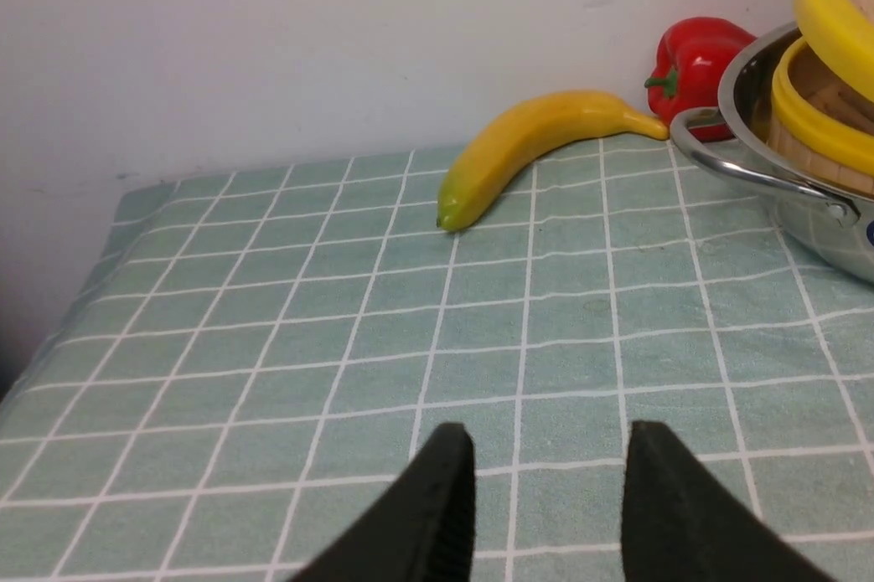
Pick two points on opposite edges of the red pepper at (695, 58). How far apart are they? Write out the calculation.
Actual span ≈ 7.2 cm
Edge pixels: (662, 119), (718, 19)
Span in pixels = √((718 - 662)² + (119 - 19)²) = 115 px
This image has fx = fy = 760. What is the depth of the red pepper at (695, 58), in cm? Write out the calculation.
Depth = focal length · actual span / span in pixels = 760 · 7.2 / 115 = 47.6 cm
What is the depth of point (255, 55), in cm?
53.7
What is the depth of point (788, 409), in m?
0.320
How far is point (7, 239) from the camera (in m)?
0.638
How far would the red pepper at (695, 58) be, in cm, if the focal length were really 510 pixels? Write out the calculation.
Depth = focal length · actual span / span in pixels = 510 · 7.2 / 115 = 31.9 cm
